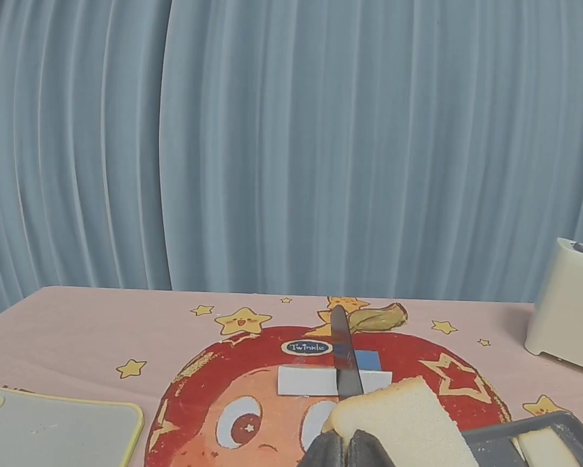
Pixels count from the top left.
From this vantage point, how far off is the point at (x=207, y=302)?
Looks like 473 millimetres.
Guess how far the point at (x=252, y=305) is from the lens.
It's about 461 millimetres away.
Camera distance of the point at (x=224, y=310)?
Close to 446 millimetres.
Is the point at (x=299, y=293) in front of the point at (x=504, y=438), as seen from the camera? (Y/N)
N
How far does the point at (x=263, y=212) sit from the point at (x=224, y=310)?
~586 millimetres
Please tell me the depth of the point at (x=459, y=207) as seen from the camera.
Estimated at 872 millimetres.
